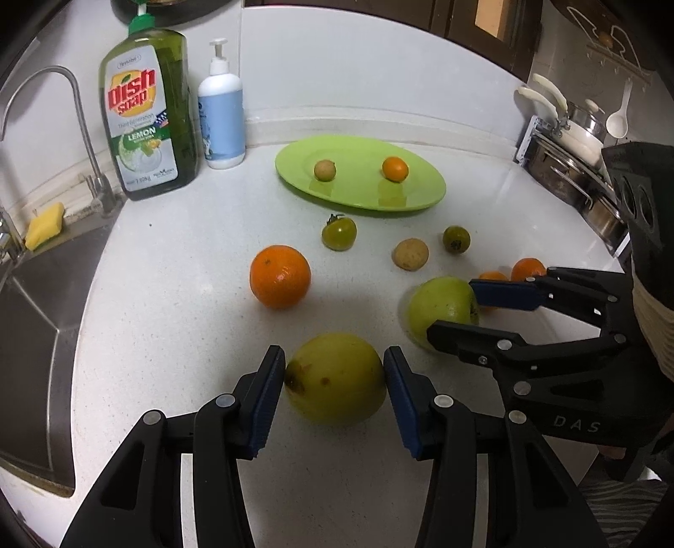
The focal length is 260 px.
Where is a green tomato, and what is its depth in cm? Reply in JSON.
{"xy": [339, 233], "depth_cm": 20.3}
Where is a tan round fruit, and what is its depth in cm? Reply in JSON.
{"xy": [411, 254], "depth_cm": 19.9}
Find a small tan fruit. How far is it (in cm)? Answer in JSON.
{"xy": [324, 170], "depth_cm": 27.1}
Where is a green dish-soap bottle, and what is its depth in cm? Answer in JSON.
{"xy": [148, 118], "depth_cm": 18.3}
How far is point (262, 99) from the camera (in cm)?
31.9
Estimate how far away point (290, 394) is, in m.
0.110
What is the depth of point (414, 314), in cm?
14.9
